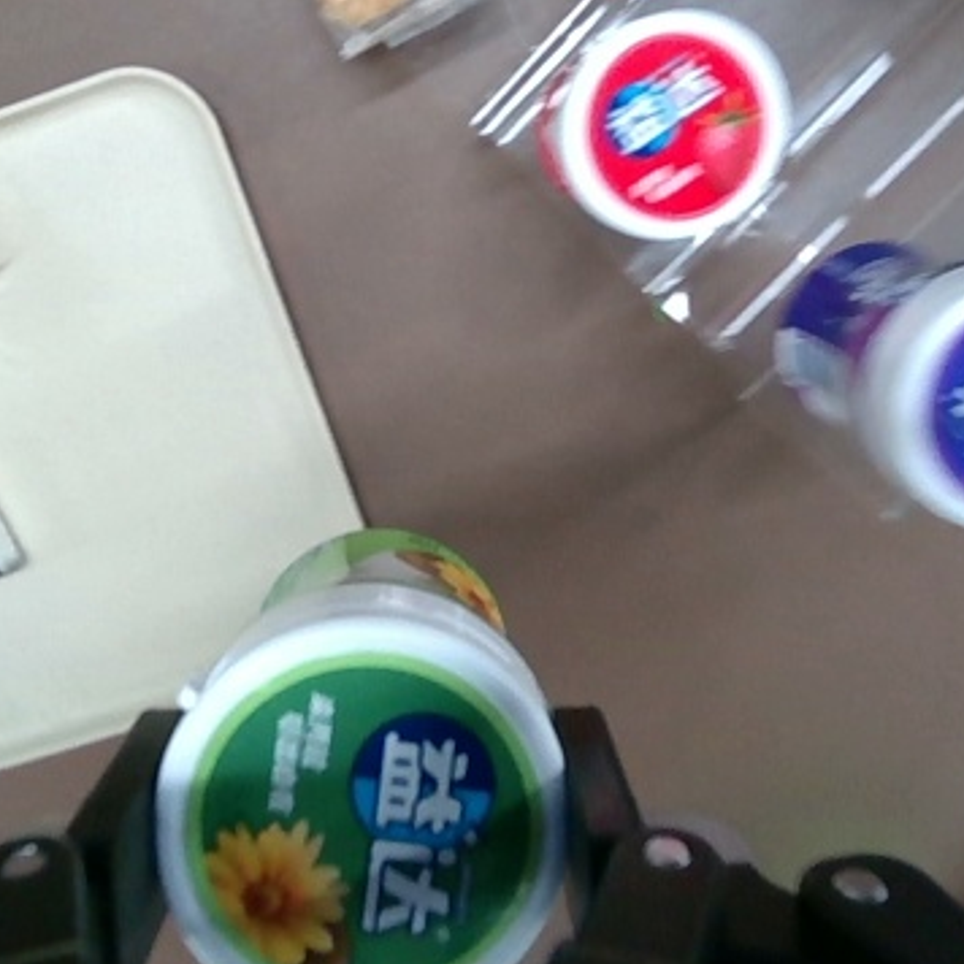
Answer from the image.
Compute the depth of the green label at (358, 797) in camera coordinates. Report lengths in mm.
133 millimeters

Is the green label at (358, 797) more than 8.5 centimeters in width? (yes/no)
No

